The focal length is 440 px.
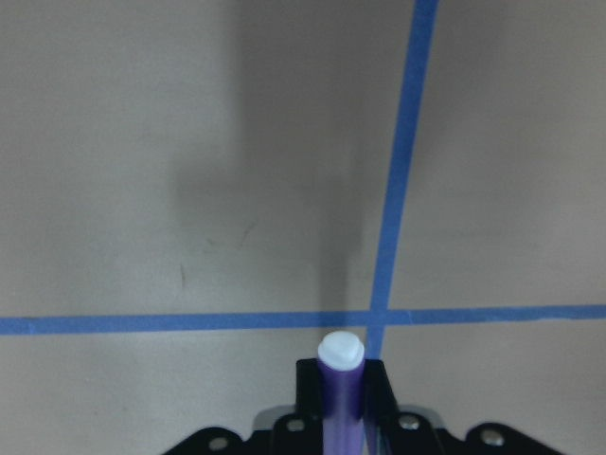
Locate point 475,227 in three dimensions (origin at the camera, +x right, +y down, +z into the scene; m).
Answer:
(0.088, -0.001, 0.226)

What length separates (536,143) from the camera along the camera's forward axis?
213mm

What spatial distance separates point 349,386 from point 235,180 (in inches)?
4.05

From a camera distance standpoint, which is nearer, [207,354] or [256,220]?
[256,220]

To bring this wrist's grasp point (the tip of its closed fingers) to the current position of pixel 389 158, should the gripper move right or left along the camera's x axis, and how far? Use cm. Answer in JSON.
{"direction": "right", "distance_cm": 2.7}

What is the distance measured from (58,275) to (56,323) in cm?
2.7

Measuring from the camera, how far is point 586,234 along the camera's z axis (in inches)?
9.39

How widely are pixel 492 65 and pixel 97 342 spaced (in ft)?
0.749

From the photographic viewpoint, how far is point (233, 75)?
181 mm

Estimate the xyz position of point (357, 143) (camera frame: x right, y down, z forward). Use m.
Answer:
(0.024, -0.039, 0.200)

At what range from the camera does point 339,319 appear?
0.235 m

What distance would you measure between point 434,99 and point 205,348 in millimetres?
166

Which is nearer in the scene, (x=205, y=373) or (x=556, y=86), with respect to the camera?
(x=556, y=86)

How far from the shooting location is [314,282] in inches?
8.83

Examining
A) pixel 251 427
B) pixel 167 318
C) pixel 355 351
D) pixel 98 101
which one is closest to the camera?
pixel 355 351

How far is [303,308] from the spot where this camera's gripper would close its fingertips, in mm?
72

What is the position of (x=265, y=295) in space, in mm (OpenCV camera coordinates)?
(-20, 33, 222)

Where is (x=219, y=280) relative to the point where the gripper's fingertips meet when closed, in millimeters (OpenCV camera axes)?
(-55, -33, 55)

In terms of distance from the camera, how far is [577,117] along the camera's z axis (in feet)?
0.692

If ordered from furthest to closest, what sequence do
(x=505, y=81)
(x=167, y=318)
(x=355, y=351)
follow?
(x=167, y=318), (x=505, y=81), (x=355, y=351)

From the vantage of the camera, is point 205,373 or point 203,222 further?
point 205,373

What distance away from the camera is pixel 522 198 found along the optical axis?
22.4 centimetres

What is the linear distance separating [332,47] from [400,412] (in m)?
0.141

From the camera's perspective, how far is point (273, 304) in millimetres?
225

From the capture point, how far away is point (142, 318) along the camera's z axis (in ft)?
0.711

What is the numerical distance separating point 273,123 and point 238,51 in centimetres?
3.2

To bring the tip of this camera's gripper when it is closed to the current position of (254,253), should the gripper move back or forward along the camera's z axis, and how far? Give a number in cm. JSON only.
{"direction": "forward", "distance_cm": 5.3}
